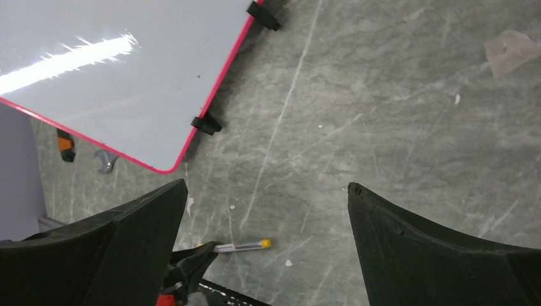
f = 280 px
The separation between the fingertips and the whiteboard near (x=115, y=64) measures 27.7 centimeters.
